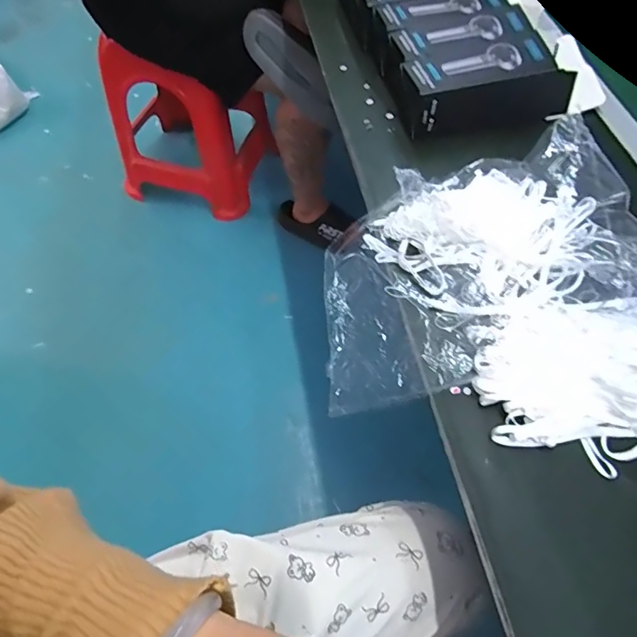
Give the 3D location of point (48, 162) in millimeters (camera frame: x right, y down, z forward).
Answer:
(-915, -529, 1623)

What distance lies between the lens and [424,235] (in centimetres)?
45.8

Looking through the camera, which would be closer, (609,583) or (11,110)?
(609,583)

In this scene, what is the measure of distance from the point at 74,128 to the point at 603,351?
5.914 ft

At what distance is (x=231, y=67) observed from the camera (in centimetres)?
120.3

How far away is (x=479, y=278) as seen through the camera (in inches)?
17.54

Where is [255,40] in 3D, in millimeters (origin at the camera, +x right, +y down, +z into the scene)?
(-127, -559, 967)

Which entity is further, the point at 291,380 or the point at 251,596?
the point at 291,380

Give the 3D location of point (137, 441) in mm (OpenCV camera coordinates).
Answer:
(-537, 366, 1427)

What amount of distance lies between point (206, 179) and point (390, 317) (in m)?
1.17

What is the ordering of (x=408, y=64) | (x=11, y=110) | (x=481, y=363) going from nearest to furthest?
(x=481, y=363), (x=408, y=64), (x=11, y=110)

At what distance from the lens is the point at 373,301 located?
1.498 feet

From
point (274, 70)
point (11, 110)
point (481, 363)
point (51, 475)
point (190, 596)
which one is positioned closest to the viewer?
point (190, 596)

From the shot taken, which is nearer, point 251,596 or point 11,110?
point 251,596

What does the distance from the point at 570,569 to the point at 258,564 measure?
0.25 metres

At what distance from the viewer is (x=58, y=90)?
68.70 inches

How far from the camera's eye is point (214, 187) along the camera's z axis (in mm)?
1470

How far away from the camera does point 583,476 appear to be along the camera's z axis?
358 millimetres

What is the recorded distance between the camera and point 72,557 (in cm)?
29.0

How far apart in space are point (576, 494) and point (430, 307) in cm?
18.5

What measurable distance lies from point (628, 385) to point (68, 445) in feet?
4.79

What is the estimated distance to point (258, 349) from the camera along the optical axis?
1457 mm

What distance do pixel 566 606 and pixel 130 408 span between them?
1.35m
